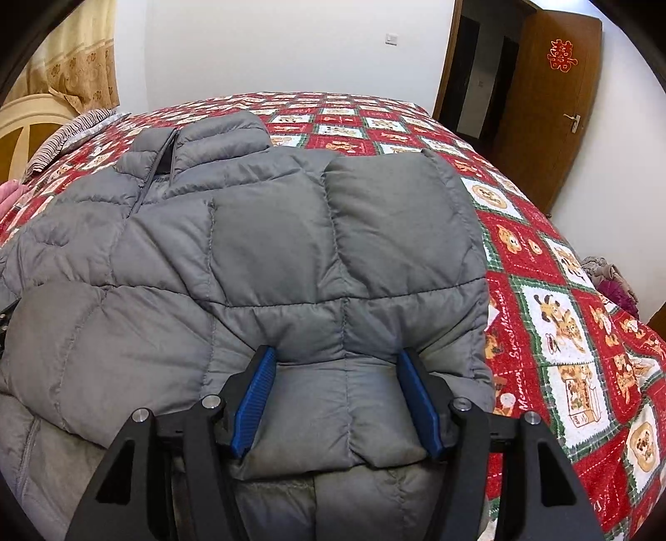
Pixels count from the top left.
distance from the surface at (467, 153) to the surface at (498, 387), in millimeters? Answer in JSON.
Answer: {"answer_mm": 454}
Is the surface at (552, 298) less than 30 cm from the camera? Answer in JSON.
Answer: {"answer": true}
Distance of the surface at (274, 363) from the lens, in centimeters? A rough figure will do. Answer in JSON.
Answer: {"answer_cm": 11}
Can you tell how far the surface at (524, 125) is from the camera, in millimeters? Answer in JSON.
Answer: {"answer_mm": 1411}
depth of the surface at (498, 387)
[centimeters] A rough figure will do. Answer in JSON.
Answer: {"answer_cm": 11}
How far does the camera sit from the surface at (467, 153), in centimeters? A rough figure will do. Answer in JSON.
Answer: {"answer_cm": 40}
